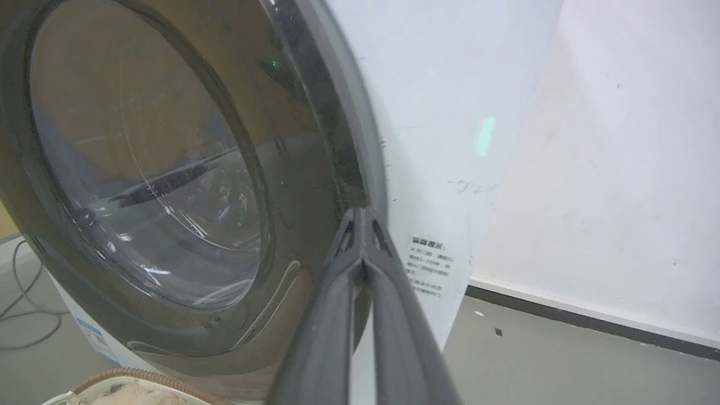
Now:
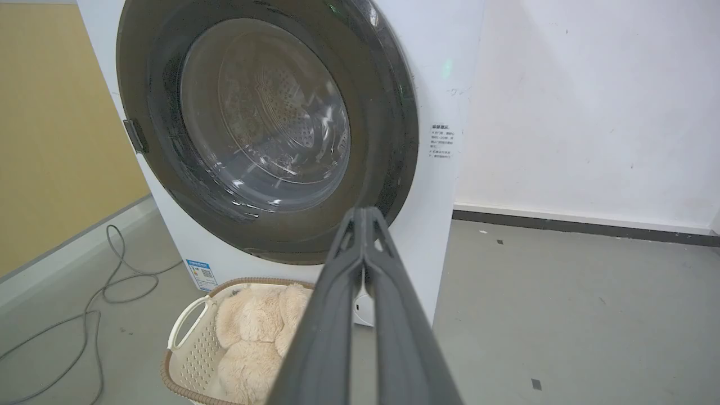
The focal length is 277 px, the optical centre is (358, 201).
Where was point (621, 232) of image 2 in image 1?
[647, 336]
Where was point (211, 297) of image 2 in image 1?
[77, 393]
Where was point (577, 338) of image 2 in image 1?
out of view
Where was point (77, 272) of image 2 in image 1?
out of view
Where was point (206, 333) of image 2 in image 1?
out of view
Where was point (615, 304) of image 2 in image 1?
out of view
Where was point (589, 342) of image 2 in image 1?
out of view
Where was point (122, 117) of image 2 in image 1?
out of view
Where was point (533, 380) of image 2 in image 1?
out of view
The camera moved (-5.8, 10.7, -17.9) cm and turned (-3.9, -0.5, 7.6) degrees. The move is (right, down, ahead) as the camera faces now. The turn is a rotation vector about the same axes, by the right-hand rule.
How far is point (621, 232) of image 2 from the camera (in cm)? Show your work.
In image 1: (647, 336)
Lens distortion: too large to triangulate
Depth by eye: about 87.2 cm
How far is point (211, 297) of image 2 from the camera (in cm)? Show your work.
In image 1: (77, 393)
Lens distortion: too large to triangulate
Depth by eye: about 56.0 cm
